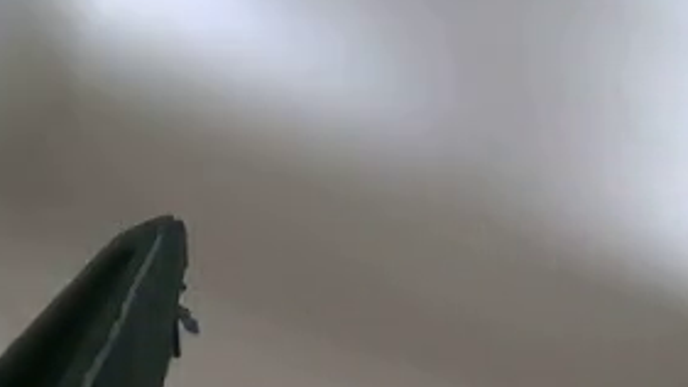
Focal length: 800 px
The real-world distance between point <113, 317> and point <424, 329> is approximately 20.0 cm.
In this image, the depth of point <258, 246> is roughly 28.4 cm.
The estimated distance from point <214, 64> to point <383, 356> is 11.7 cm.
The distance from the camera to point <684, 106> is 28.3 cm.
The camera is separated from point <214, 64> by 27.7 cm.
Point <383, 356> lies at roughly 28.9 cm from the camera.
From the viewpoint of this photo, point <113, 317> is 10.0 cm away.
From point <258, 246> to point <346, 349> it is 4.8 cm.
